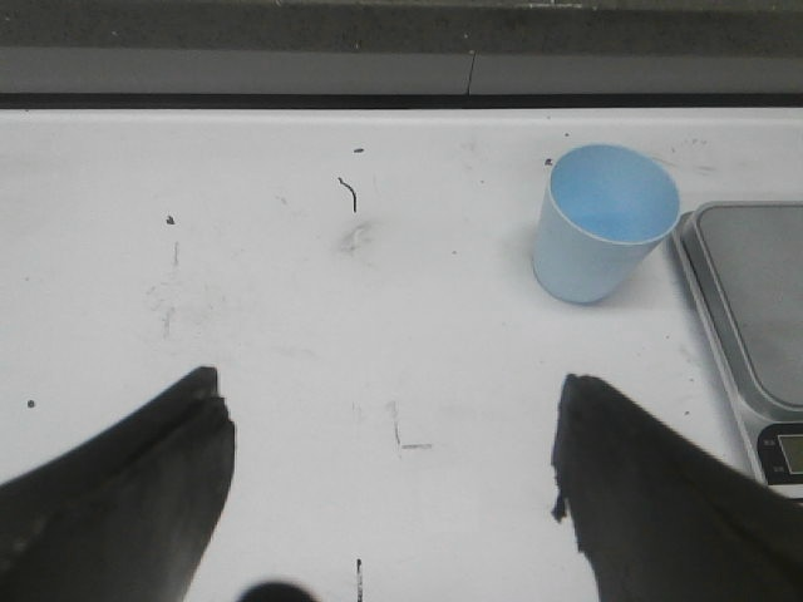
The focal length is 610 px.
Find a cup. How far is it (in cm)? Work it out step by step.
Position in the image: (611, 201)
Edges: (537, 276), (649, 159)
Apparent span = sqrt((649 - 537)^2 + (276 - 159)^2) = 162 px
Physical span ≈ 9.8 cm
Depth = focal length * physical span / apparent span = 610 * 9.8 / 162 = 36.9 cm
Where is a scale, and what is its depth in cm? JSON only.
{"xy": [740, 250], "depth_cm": 38.8}
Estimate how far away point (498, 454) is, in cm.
34.7
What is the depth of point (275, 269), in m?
0.409
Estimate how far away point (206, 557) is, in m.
0.311
